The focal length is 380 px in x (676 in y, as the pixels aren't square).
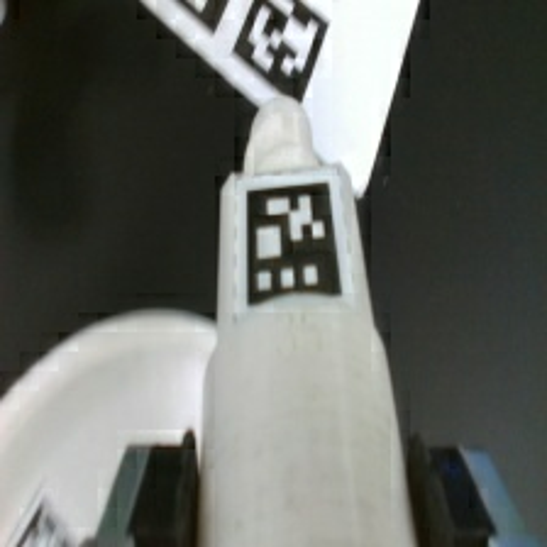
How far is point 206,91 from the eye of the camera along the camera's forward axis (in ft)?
0.771

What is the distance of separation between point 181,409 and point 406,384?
12.0cm

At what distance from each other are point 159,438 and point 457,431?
0.512 feet

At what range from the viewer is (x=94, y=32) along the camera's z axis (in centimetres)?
23.4

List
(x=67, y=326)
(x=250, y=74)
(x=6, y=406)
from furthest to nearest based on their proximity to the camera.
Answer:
1. (x=250, y=74)
2. (x=67, y=326)
3. (x=6, y=406)

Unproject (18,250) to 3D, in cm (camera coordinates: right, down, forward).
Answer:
(-13.4, -0.6, 20.0)

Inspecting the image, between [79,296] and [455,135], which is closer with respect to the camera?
[79,296]

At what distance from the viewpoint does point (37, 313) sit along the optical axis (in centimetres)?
19.5

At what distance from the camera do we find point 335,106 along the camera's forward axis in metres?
0.244

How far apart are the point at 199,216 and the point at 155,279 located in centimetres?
3.1

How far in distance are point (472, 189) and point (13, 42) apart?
282mm

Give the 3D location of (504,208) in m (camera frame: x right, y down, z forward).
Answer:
(0.143, -0.021, 0.244)

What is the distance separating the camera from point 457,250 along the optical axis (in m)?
0.233

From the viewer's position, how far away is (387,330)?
0.217 meters

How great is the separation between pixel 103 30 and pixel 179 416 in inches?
5.59

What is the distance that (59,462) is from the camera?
7.08 inches

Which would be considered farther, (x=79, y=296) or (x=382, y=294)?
(x=382, y=294)

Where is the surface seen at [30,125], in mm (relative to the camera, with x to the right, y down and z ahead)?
(-138, -45, 216)

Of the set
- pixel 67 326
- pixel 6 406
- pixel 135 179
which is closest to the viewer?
pixel 6 406

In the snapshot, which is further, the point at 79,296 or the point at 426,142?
the point at 426,142

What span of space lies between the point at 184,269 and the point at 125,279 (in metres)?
0.030

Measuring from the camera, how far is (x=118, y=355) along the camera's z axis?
19.3cm

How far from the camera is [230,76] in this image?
0.239 metres
